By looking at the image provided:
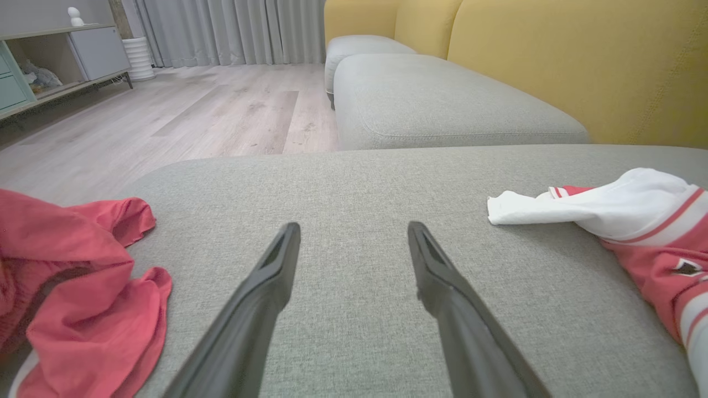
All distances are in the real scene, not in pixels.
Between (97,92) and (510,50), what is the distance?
308.8 cm

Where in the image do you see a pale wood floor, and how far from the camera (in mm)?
(194, 115), 1714 mm

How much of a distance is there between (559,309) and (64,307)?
1.038 feet

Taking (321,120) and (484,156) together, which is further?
(321,120)

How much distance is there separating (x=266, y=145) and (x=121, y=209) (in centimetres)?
115.2

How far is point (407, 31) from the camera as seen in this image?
206.0 centimetres

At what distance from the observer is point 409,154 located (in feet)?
1.288

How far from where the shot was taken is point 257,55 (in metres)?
3.196

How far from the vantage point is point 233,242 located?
0.237 metres

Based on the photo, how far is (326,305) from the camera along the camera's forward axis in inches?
7.34

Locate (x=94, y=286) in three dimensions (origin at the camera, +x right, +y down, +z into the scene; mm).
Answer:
(-168, 49, 167)

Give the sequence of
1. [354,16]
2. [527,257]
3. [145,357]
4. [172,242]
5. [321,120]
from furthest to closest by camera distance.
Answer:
[354,16], [321,120], [172,242], [527,257], [145,357]

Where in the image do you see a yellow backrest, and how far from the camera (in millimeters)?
(580, 66), 680 millimeters

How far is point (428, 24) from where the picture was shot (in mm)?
1653

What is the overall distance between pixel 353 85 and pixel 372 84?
93 mm

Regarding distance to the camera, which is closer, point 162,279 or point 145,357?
point 145,357

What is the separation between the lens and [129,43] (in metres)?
2.330

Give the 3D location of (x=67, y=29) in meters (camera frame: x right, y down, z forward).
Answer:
(-1.899, -1.198, 1.645)

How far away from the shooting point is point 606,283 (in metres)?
0.195
